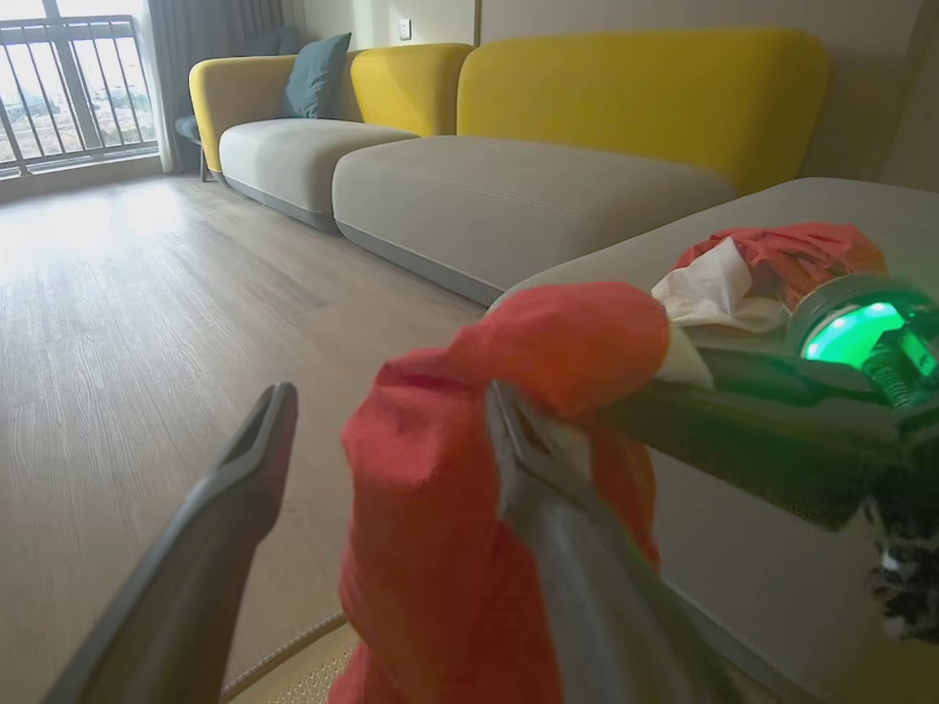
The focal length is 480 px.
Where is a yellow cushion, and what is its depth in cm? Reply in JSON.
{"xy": [689, 96], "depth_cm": 119.3}
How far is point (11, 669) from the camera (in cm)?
55.9
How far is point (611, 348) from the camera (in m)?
0.12
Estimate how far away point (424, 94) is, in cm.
189.5
